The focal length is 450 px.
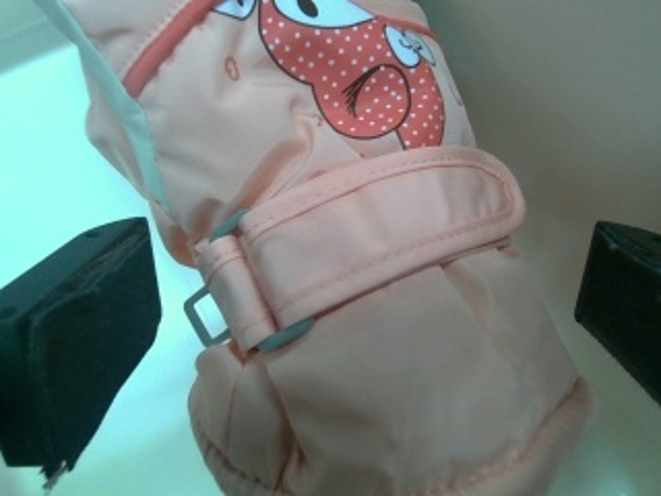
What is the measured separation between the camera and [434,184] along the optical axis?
0.284 feet

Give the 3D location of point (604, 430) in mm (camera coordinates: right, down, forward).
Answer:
(102, 68, 164)

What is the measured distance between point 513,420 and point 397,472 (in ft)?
0.078

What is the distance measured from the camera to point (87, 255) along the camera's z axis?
0.076 metres

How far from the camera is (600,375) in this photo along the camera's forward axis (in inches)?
6.49

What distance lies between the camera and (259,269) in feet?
0.266

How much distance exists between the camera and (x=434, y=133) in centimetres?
9.4

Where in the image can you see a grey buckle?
[207,315]

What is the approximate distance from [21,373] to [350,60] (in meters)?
0.077

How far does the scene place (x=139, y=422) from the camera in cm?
16.7

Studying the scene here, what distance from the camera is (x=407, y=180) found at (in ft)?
0.278

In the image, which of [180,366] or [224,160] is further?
[180,366]

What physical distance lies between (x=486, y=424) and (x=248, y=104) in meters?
0.073

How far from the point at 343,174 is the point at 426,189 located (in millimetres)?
16

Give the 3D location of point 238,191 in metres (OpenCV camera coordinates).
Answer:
(-0.017, -0.011, 0.085)

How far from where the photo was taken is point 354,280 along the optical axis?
0.078 metres

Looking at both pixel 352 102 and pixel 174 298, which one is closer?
pixel 352 102

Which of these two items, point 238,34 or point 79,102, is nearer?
point 238,34
